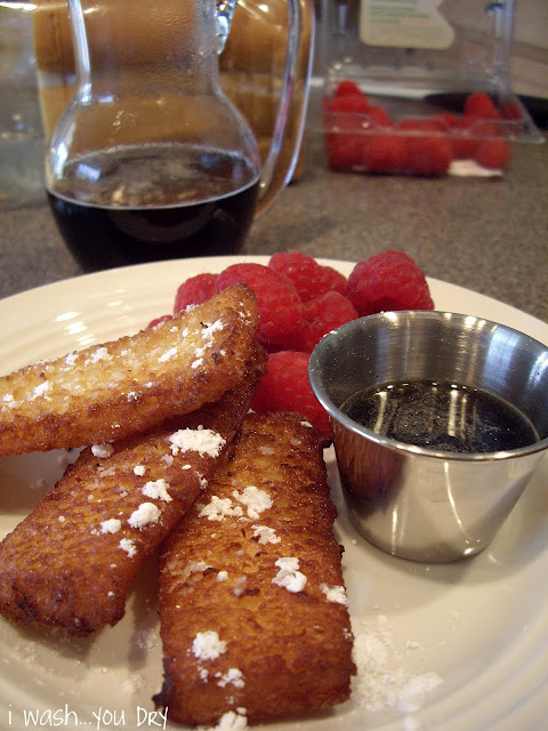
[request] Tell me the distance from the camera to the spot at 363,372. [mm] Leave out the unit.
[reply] 278
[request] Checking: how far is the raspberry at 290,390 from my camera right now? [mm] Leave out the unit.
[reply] 284
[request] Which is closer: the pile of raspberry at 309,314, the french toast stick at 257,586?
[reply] french toast stick
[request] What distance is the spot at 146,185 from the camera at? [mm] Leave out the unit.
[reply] 345
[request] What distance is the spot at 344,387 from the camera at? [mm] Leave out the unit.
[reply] 271
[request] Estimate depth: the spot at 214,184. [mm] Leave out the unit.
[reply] 352
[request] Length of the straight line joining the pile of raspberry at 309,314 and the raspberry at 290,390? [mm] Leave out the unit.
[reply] 31
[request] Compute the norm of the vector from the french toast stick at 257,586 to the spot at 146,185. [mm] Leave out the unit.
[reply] 166
